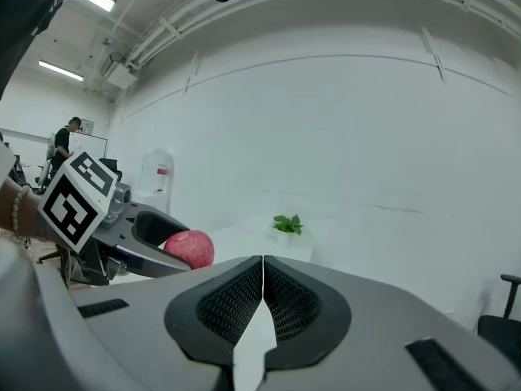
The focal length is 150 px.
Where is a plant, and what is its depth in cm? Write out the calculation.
Position in the image: (286, 225)
Endpoints: (274, 222), (303, 225)
Size in the image = √((303 − 274)² + (225 − 222)²) = 29 px
Physical size ≈ 16.9 cm
Depth = focal length × physical size / size in the image = 150 × 16.9 / 29 = 87.4 cm
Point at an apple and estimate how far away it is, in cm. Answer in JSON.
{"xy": [193, 246], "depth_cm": 18.0}
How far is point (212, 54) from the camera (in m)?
1.404
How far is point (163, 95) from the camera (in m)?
1.702
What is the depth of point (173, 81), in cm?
164.7
